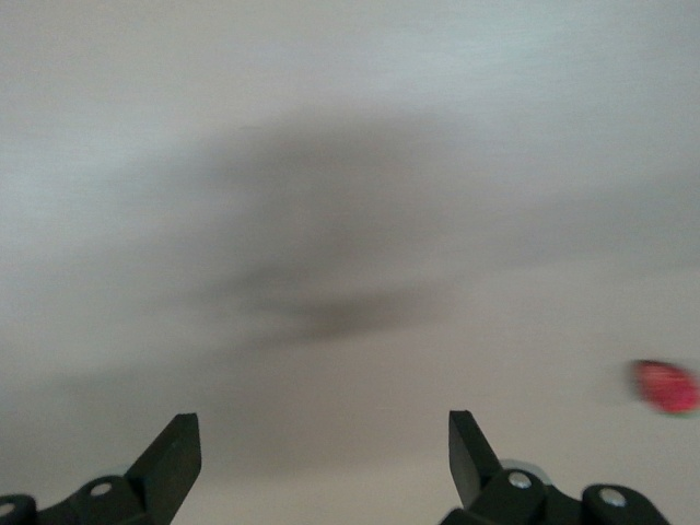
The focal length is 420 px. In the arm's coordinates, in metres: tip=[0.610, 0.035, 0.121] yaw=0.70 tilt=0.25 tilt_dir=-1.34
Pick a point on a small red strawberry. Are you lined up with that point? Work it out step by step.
Small red strawberry: at (667, 385)
Where the gripper would land: (357, 288)
Offset right in the image ≈ 0.199 m
Offset up in the image ≈ -0.053 m
Image right, in the arm's axes = (cos(yaw), sin(yaw)) = (cos(0.70), sin(0.70)) = (0.765, 0.644)
Image up, in the arm's axes = (-sin(yaw), cos(yaw)) = (-0.644, 0.765)
Move = offset right · image right + offset up · image up = 0.199 · (0.765, 0.644) + (-0.053) · (-0.644, 0.765) = (0.186, 0.088) m
Goal = tip + move = (0.610, 0.035) + (0.186, 0.088) = (0.796, 0.123) m
Length of the move = √(0.186² + 0.088²) = 0.206 m
Lined up (within 0.02 m)? 0.206 ≥ 0.02, so no
